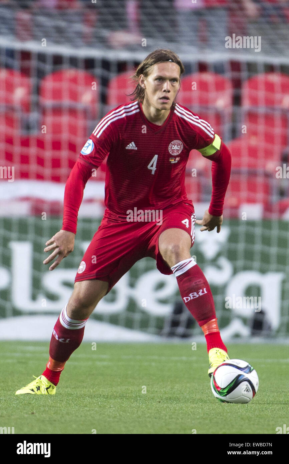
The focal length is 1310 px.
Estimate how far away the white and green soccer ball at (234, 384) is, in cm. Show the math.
Edges: (210, 381), (258, 381)
True size ≈ 25.1 cm
Size in the image = 258 − 210 = 48 px
Distance from the camera = focal length × true size ÷ size in the image = 1310 × 25.1 ÷ 48 = 685.0 cm
